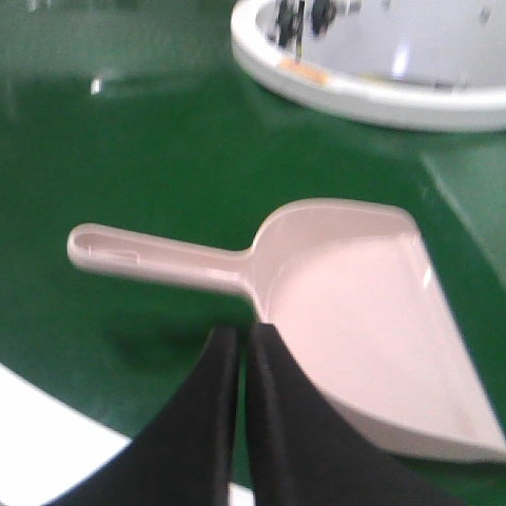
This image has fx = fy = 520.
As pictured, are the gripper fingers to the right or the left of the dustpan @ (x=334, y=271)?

Left

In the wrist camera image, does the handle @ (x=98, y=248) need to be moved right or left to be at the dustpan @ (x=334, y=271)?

Right

